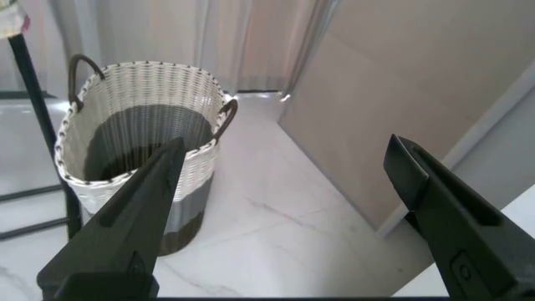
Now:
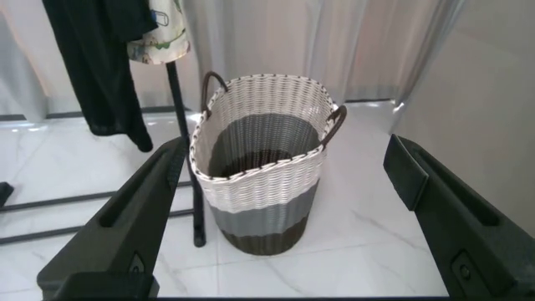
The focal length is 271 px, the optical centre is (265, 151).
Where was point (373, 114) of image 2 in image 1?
[263, 105]
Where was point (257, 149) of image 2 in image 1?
[146, 143]
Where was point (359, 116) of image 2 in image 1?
[251, 107]
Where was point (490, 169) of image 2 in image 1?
[354, 152]
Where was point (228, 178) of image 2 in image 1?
[110, 181]
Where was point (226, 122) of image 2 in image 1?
[104, 114]
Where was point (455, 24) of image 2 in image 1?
[327, 28]
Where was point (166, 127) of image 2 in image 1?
[19, 118]
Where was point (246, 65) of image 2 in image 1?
[127, 49]
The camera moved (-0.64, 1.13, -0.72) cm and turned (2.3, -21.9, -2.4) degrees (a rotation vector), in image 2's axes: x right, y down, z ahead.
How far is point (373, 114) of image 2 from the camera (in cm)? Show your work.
In image 1: (263, 105)
Lens distortion: small
With the camera's turn undone = (263, 105) rotated by (-2.3, 21.9, 2.4) degrees = (373, 115)
Shift in y = 115 - 114 = 1 px, too small to triangulate
Depth by eye ≈ 157.3 cm
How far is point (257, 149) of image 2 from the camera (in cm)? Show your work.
In image 1: (146, 143)
Lens distortion: small
With the camera's turn undone = (146, 143) rotated by (-2.3, 21.9, 2.4) degrees = (257, 152)
Shift in y = 152 - 149 = 3 px, too small to triangulate
Depth by eye ≈ 103.1 cm
